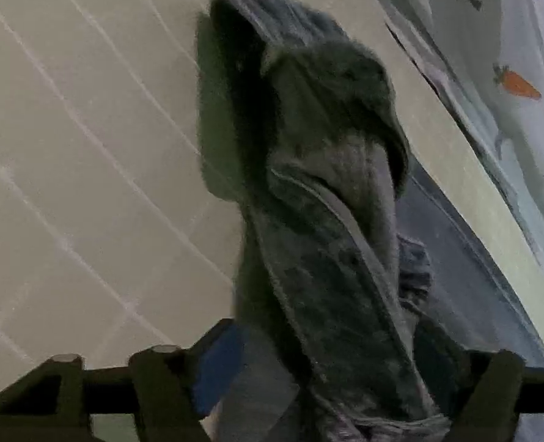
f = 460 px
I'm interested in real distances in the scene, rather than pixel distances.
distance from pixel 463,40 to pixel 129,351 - 52 centimetres
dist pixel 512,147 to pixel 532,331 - 25 centimetres
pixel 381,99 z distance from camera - 20 centimetres
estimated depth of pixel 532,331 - 47 centimetres
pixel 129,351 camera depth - 17 centimetres
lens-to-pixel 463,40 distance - 50 centimetres
